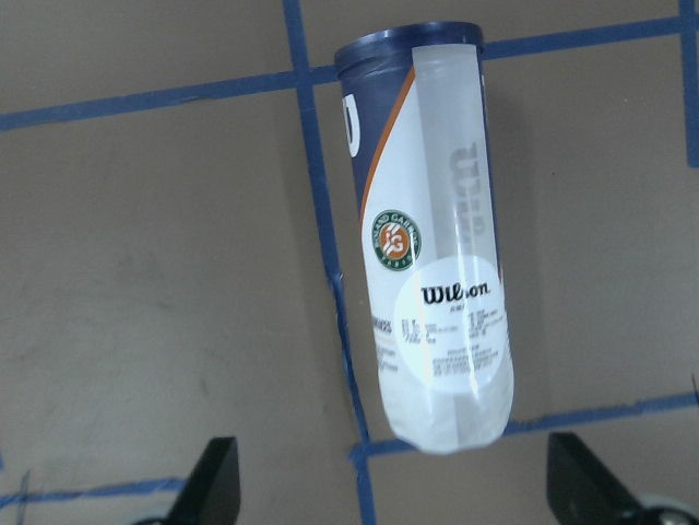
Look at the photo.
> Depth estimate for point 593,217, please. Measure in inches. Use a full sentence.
Looking through the camera, point 593,217 is about 12.4in away.
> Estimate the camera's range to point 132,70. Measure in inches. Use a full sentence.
The range from the camera to point 132,70 is 11.7in.
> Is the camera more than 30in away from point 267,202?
no
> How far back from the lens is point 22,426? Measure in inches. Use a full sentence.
Along the camera's viewing axis, point 22,426 is 12.9in out.
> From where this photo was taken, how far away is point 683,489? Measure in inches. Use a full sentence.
The depth of point 683,489 is 13.6in.
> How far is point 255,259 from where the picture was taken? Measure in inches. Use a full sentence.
In camera coordinates, point 255,259 has a depth of 12.4in.
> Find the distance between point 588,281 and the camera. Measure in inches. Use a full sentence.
Looking through the camera, point 588,281 is about 12.7in away.
